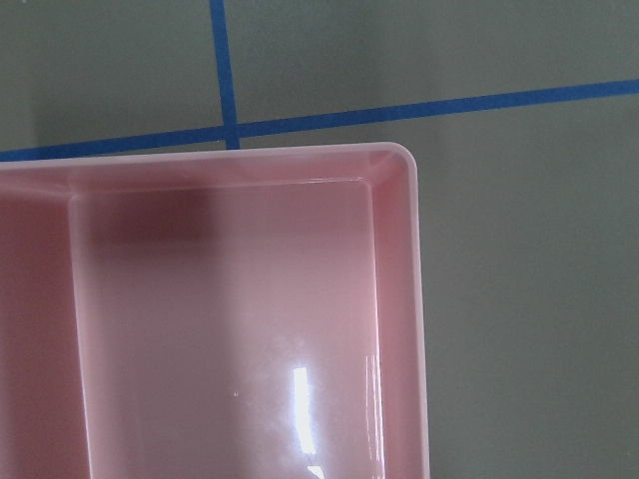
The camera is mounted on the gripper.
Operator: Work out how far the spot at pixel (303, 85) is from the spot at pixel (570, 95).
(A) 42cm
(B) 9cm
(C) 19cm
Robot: (C) 19cm
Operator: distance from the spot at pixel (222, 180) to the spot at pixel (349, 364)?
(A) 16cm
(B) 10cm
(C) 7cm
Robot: (A) 16cm
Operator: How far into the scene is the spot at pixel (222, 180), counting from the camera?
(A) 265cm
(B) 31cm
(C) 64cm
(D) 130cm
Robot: (B) 31cm
